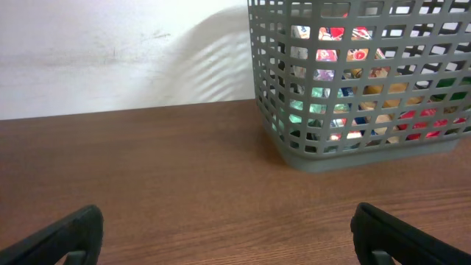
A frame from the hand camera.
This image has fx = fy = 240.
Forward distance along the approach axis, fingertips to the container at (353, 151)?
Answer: Close to 0.245 metres.
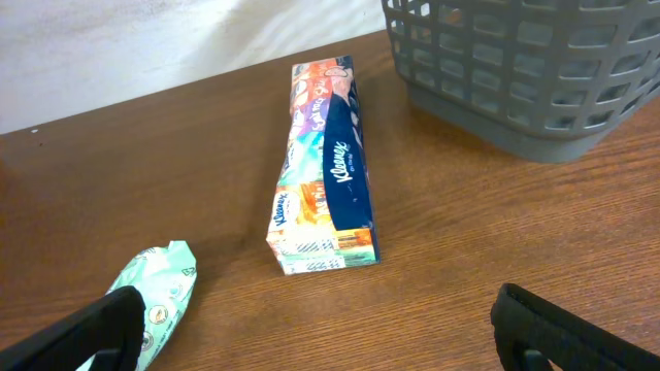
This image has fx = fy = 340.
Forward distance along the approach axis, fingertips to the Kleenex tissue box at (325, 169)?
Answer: Close to 0.166 metres.
